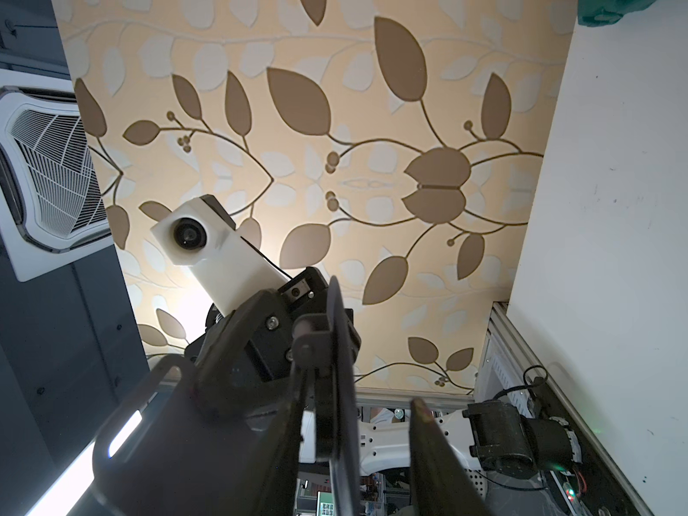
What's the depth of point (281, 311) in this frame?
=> 185 mm.
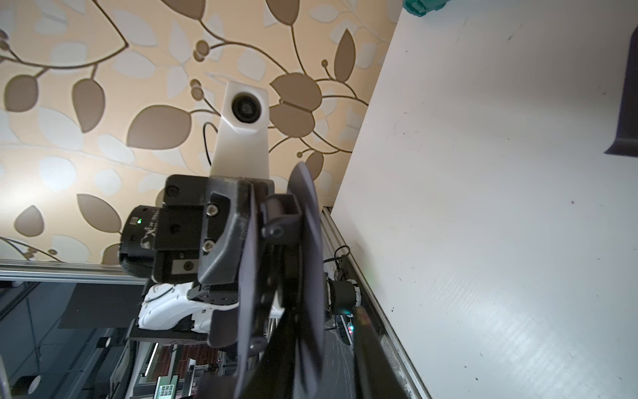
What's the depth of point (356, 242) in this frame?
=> 542 mm.
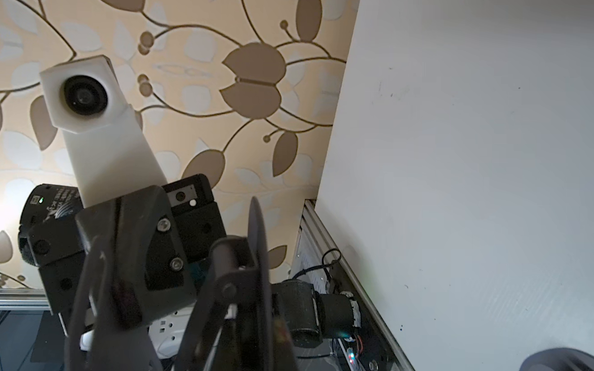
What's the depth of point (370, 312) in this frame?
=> 490 mm.
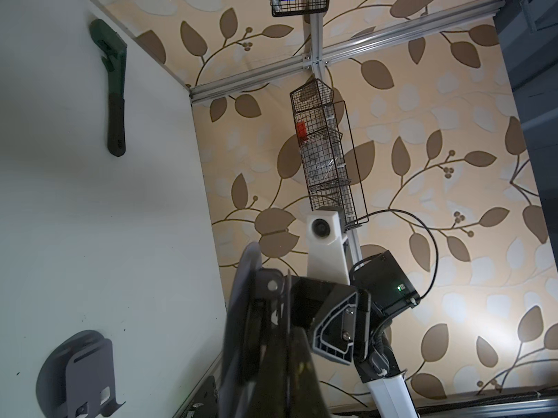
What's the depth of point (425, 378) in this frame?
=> 660 mm.
